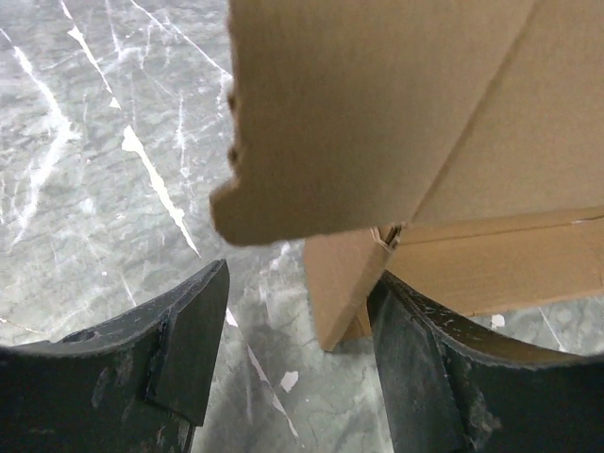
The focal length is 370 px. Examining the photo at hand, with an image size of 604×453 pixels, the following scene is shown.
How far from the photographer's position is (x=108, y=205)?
194mm

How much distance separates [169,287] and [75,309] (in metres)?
0.041

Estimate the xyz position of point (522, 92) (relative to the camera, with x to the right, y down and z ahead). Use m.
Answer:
(0.037, -0.023, 0.061)

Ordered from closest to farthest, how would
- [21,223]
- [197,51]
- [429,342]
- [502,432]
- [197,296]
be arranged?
[502,432] < [429,342] < [197,296] < [21,223] < [197,51]

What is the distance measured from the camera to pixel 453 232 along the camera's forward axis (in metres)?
0.207

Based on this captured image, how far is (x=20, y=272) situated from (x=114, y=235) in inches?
1.69

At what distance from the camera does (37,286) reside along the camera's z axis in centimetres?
16.6

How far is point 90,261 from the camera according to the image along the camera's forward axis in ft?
0.578

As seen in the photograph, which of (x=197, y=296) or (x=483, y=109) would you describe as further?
(x=197, y=296)

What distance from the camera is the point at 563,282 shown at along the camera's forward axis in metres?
0.203

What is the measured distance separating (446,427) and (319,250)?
0.286 feet

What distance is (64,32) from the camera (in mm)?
268

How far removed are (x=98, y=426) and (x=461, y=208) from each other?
0.263 ft

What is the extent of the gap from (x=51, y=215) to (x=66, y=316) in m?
0.057

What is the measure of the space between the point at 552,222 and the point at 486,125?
0.199 m

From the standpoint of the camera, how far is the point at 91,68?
25.1 cm

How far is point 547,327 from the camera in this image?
7.52 inches

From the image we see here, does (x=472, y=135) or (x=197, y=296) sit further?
(x=197, y=296)

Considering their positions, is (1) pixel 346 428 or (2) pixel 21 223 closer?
(1) pixel 346 428

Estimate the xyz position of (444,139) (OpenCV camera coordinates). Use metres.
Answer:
(0.025, -0.016, 0.064)

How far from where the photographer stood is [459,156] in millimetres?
68

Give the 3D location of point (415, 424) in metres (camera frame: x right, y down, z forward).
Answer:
(0.029, 0.050, 0.093)

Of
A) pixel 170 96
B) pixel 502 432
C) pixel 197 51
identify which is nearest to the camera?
pixel 502 432
